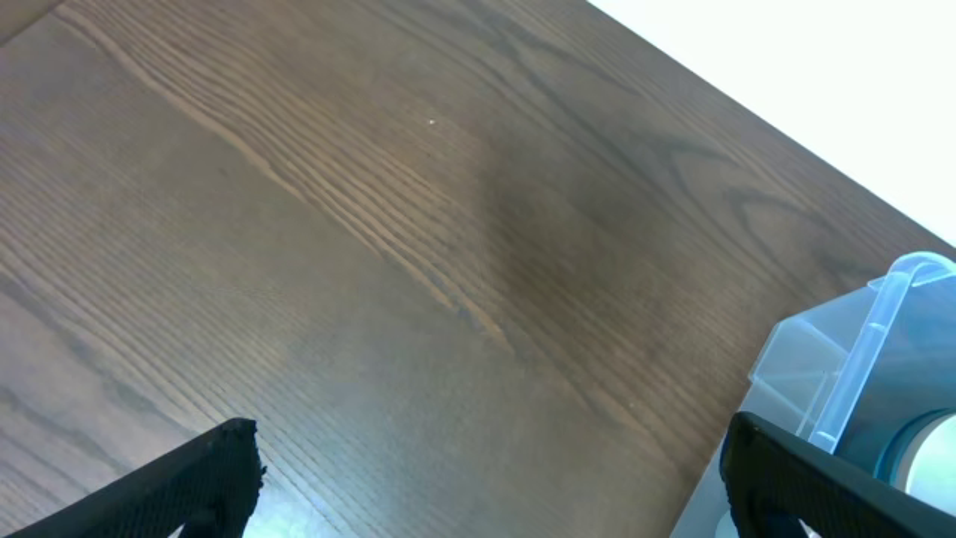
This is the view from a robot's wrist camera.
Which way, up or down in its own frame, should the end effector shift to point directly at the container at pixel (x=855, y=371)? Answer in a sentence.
In the end effector's frame, pointing straight at the container at pixel (x=855, y=371) requires the gripper to move down.
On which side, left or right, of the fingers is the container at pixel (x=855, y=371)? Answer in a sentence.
With the gripper as reference, the container sits to the right.
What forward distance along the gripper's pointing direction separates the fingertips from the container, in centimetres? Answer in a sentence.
The approach-axis offset between the TCP and the container is 16 cm.
